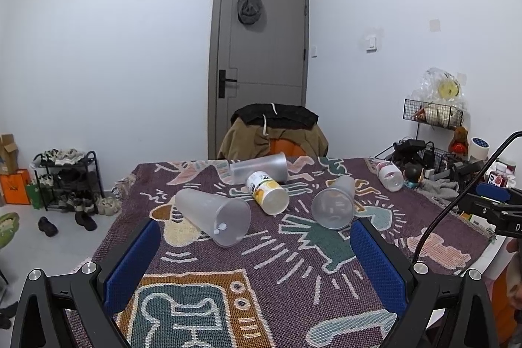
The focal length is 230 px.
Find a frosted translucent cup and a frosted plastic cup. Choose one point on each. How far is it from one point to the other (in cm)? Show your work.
Frosted translucent cup: at (273, 165), depth ~ 61.0 cm
Frosted plastic cup: at (224, 218), depth ~ 35.8 cm
Offset across the image ~ 12.5 cm
Depth offset = 61.0 - 35.8 = 25.2 cm
Total distance = sqrt(offset across the image**2 + depth offset**2) = sqrt(12.5**2 + 25.2**2) = 28.1 cm
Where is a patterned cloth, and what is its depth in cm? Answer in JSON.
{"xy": [287, 300], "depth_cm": 25.6}
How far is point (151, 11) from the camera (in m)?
1.456
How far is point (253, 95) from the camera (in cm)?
191.4
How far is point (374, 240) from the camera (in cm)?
8.7
